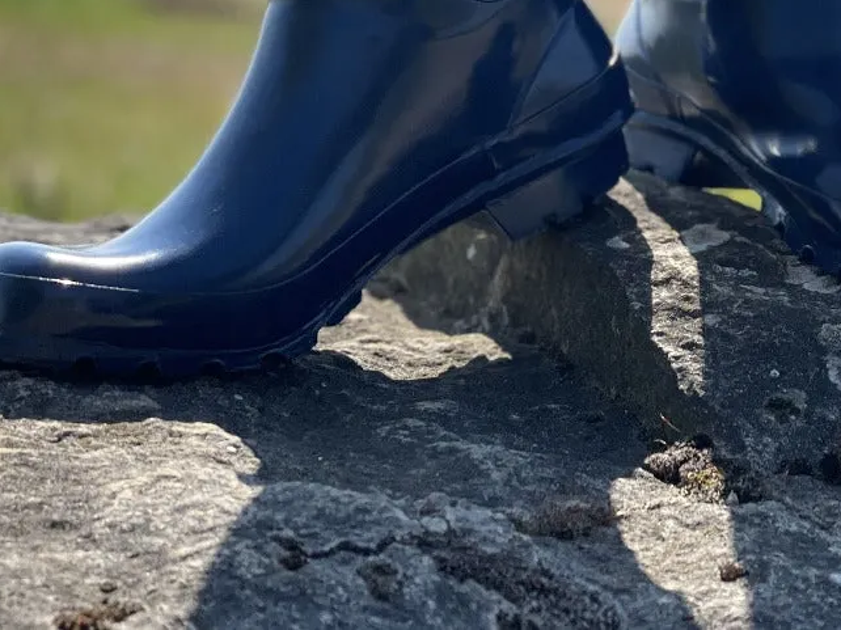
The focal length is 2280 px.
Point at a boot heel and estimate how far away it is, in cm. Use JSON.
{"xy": [561, 190], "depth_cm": 94.7}
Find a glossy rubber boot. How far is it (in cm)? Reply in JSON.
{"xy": [341, 126], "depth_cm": 87.7}
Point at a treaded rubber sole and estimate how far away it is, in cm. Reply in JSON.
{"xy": [497, 198], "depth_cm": 92.1}
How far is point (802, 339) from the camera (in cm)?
87.5
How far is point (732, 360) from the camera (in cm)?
86.4
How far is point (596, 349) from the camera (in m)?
0.915
